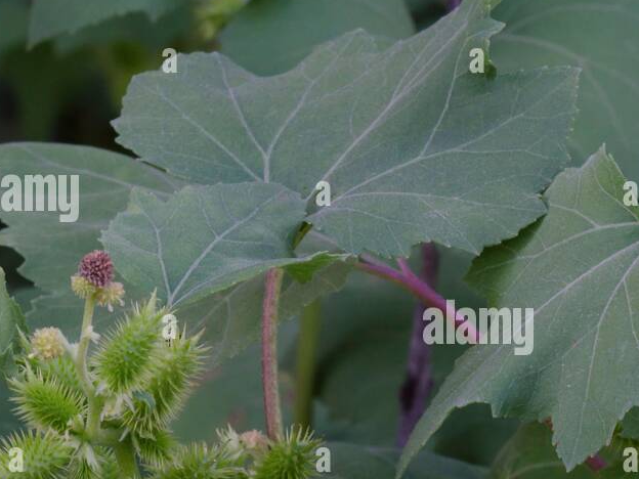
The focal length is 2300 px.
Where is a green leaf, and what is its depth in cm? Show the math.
Position in the image: (371, 130)
Edges: (115, 123), (566, 134)
Apparent size = sqrt((566 - 115)^2 + (134 - 123)^2) = 451 px
Real size: about 9.1 cm
Distance from the camera = focal length * real size / apparent size = 2300 * 9.1 / 451 = 46.4 cm
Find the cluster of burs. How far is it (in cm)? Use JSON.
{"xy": [124, 444], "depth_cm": 41.9}
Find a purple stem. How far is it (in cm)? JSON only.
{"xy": [432, 261], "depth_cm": 59.7}
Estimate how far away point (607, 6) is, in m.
0.592
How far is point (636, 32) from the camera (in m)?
0.587
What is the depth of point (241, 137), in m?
0.477
